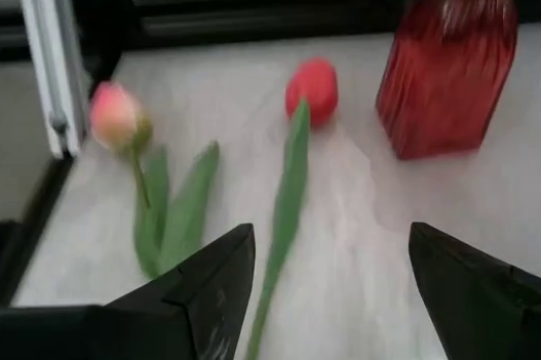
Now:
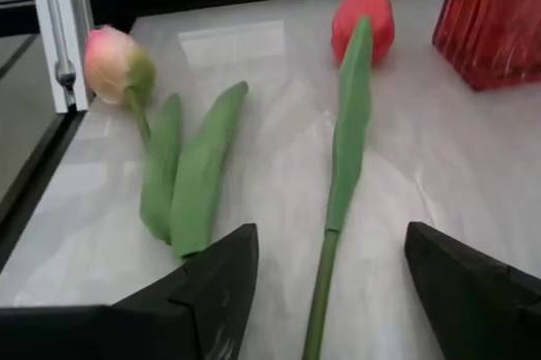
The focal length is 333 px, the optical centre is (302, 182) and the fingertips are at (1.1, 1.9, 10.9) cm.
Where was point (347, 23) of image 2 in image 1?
[295, 96]
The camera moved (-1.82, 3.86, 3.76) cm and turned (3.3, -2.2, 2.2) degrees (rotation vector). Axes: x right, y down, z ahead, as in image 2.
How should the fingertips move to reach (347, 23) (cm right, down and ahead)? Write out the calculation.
Match in image 1: (295, 96)
Lens distortion: small
Corrected for the turn = (295, 96) rotated by (-3.3, 2.2, -2.2) degrees = (305, 116)
Disparity in y = 116 - 23 = 93 px
Pixels from centre = 116 - 182 = -66 px
Depth = (focal length × move down - pixels from centre × move ahead) / disparity = (333 × 3.86 - (-66) × 3.76) / 93 = (1285.38 - (-248.16)) / 93 = 1533.54 / 93 = 16.5 cm
Right of the camera = (x - centre x) × depth / focal length = (347 - 302) × 16.5 / 333 = 2.2 cm
Down from the camera = (y - centre y) × depth / focal length = (23 - 182) × 16.5 / 333 = -7.9 cm
From the fingertips = (right, down, depth) - fingertips = (2.2, -7.9, 16.5) - (1.1, 1.9, 10.9) = (1.1, -9.8, 5.6) cm
Would the fingertips close on that exact spot? no
